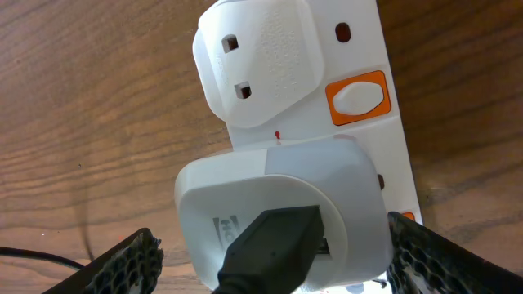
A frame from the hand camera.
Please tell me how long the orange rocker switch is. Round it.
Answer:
About 2 cm
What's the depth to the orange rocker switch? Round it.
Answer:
About 9 cm
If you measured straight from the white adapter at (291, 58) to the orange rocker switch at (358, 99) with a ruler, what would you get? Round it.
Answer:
About 3 cm
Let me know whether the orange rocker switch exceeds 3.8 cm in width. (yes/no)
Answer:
No
